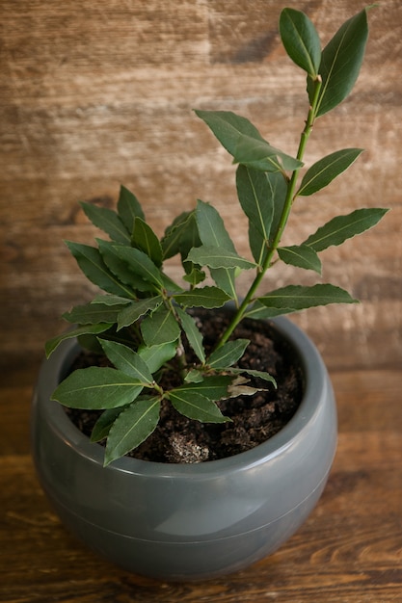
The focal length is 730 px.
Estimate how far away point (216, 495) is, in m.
0.73
